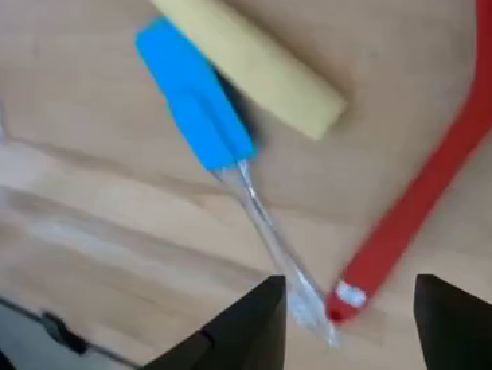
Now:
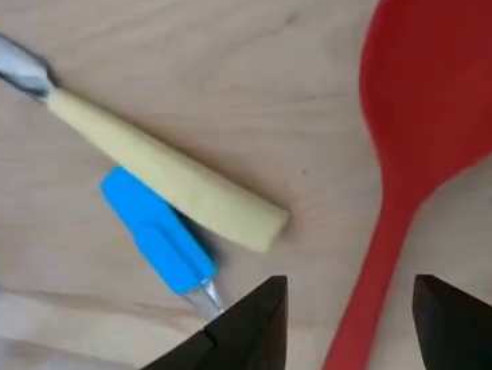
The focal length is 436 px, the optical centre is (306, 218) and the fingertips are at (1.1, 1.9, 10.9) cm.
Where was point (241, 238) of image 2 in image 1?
[295, 121]
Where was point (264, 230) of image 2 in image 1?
[320, 116]
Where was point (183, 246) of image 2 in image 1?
[223, 121]
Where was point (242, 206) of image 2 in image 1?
[303, 84]
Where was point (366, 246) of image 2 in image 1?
[428, 152]
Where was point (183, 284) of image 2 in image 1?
[216, 161]
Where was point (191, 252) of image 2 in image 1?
[231, 128]
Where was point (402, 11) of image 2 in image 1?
out of view
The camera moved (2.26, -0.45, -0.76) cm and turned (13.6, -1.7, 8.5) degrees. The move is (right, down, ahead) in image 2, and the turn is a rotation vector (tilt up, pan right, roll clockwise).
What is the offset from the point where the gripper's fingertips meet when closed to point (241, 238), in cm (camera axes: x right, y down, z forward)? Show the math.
In image 1: (295, 121)
Lens distortion: small
Without the rotation = (295, 121) rotated by (-13.6, 1.7, -8.5) degrees = (302, 227)
Parallax in x = 302 - 241 = 61 px
Pixels from centre = 302 - 306 = -4 px
Depth = (focal length * move right - pixels from centre * move ahead) / parallax = (436 * 2.26 - (-4) * (-0.76)) / 61 = (985.36 - 3.04) / 61 = 982.32 / 61 = 16.1 cm
Right of the camera = (x - centre x) * depth / focal length = (241 - 306) * 16.1 / 436 = -2.4 cm
Down from the camera = (y - centre y) * depth / focal length = (238 - 218) * 16.1 / 436 = 0.7 cm
From the fingertips = (right, down, depth) - fingertips = (-2.4, 0.7, 16.1) - (1.1, 1.9, 10.9) = (-3.5, -1.2, 5.2) cm
Would the fingertips close on that exact spot? no
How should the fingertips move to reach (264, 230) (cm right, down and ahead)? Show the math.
In image 1: (320, 116)
Lens distortion: small
Without the rotation = (320, 116) rotated by (-13.6, 1.7, -8.5) degrees = (325, 219)
Parallax in x = 325 - 264 = 61 px
Pixels from centre = 325 - 306 = 19 px
Depth = (focal length * move right - pixels from centre * move ahead) / parallax = (436 * 2.26 - 19 * (-0.76)) / 61 = (985.36 - (-14.44)) / 61 = 999.8 / 61 = 16.4 cm
Right of the camera = (x - centre x) * depth / focal length = (264 - 306) * 16.4 / 436 = -1.6 cm
Down from the camera = (y - centre y) * depth / focal length = (230 - 218) * 16.4 / 436 = 0.5 cm
From the fingertips = (right, down, depth) - fingertips = (-1.6, 0.5, 16.4) - (1.1, 1.9, 10.9) = (-2.7, -1.4, 5.5) cm
Would the fingertips close on that exact spot? no
